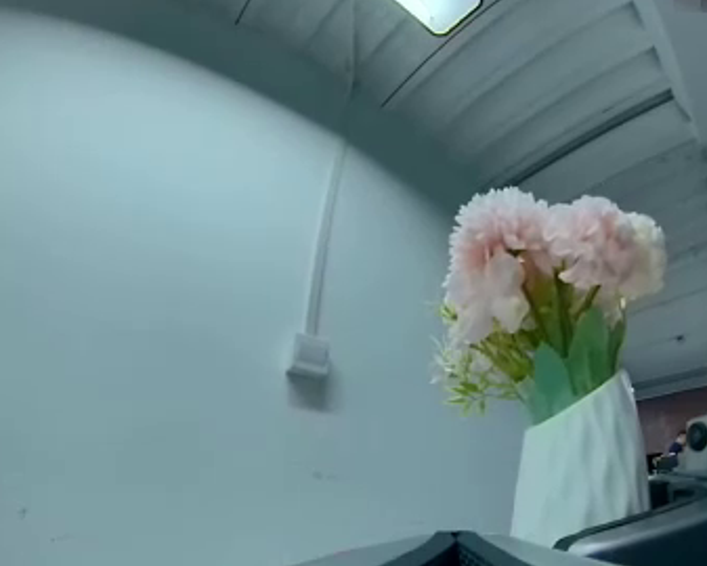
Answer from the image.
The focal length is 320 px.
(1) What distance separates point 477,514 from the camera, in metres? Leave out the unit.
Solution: 0.981
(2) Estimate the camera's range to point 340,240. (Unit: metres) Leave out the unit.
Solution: 1.300
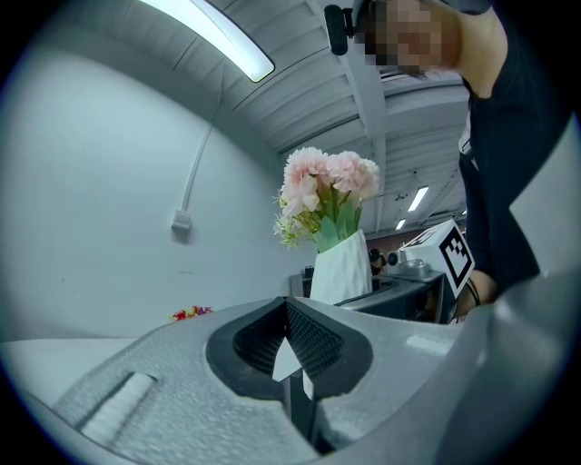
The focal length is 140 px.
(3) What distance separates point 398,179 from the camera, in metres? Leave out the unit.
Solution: 1.943
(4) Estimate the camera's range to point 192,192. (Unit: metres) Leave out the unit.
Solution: 0.832
